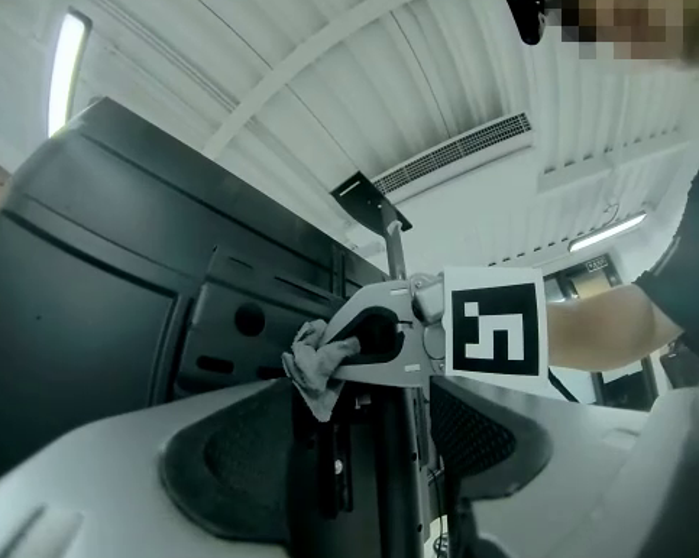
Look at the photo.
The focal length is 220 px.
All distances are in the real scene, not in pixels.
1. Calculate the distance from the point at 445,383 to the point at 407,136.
Looks like 173.7 centimeters.
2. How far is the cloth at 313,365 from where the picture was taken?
I'd estimate 18.0 centimeters.
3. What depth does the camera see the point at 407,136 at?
Estimated at 138.4 centimeters.
